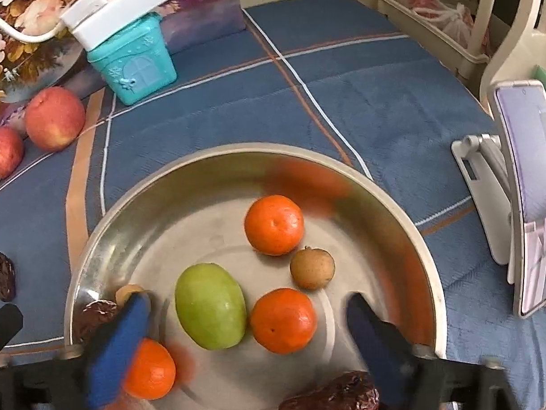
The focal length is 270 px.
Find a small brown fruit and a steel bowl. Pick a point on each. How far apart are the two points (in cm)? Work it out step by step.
Small brown fruit: pixel (312, 268), depth: about 14.7 cm
Steel bowl: pixel (415, 238), depth: about 13.0 cm
Gap in the image plane: about 5.9 cm
Depth gap = 14.7 - 13.0 = 1.7 cm
Straight-line distance = sqrt(gap in the image plane^2 + depth gap^2) = sqrt(5.9^2 + 1.7^2) = 6.1 cm
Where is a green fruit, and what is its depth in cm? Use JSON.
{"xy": [210, 306], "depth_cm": 13.5}
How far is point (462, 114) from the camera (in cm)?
19.1
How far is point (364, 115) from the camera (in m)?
0.207
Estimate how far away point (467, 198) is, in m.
0.162
